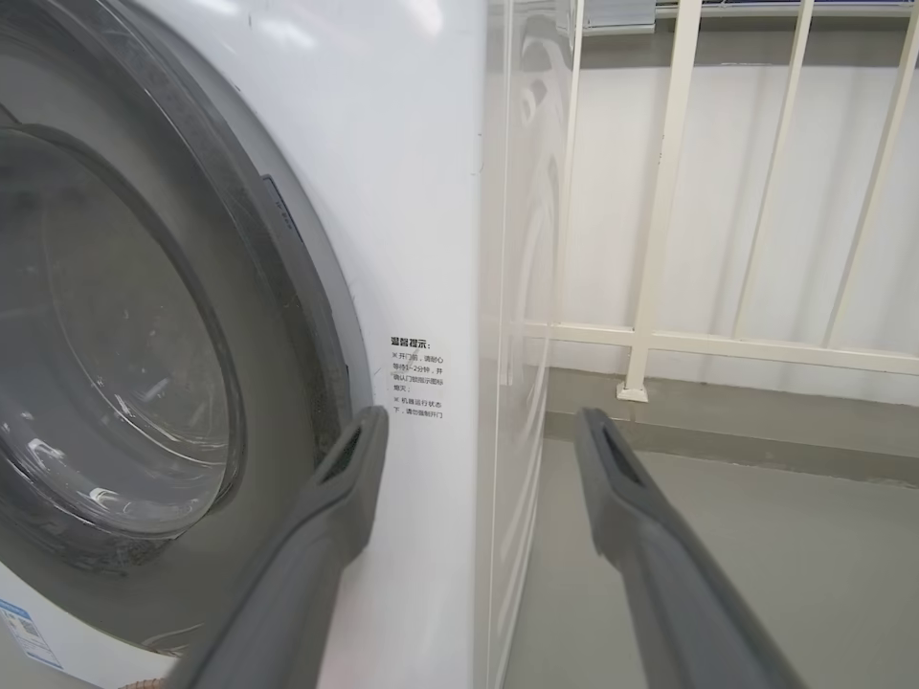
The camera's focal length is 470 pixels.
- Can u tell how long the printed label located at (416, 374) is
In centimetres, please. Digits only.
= 4.6
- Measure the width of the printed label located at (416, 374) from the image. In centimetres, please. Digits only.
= 3.0
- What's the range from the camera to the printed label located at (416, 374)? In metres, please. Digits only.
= 0.258
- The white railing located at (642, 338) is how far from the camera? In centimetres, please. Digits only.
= 110.8
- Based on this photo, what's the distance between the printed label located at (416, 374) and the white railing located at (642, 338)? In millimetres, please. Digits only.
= 968
